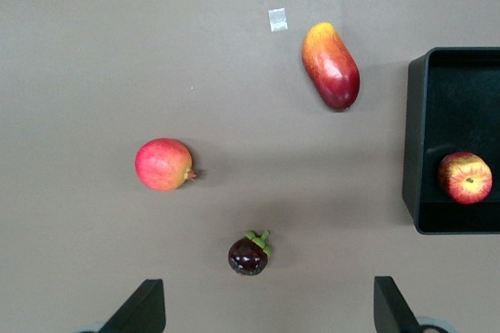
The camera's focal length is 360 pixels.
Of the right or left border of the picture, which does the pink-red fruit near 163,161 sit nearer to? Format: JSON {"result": "left"}
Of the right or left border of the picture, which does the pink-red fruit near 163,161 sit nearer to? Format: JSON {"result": "left"}
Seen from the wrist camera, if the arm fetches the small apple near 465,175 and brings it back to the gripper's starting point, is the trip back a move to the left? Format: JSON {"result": "yes"}
